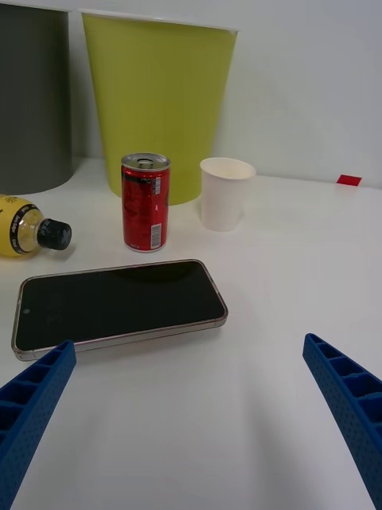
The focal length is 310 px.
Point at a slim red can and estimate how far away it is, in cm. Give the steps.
Pixel: (146, 201)
Endpoints: (145, 153), (145, 252)
Span in the image = 252 - 153 = 99 px
Actual span ~ 11.2 cm
Distance = focal length * actual span / span in the image = 310 * 11.2 / 99 = 35.1 cm
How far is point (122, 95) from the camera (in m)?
0.377
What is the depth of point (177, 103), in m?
0.383
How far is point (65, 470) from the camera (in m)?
0.190
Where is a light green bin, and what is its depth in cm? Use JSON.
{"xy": [159, 103], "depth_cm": 37.9}
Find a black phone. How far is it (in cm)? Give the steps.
Pixel: (117, 303)
Endpoints: (14, 322), (215, 286)
Span in the image = sqrt((215 - 14)**2 + (322 - 286)**2) = 204 px
Actual span ~ 16.3 cm
Distance = focal length * actual span / span in the image = 310 * 16.3 / 204 = 24.8 cm
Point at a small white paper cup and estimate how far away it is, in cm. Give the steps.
Pixel: (224, 193)
Endpoints: (226, 231), (228, 158)
Span in the image = sqrt((228 - 226)**2 + (231 - 158)**2) = 73 px
Actual span ~ 10.0 cm
Distance = focal length * actual span / span in the image = 310 * 10.0 / 73 = 42.5 cm
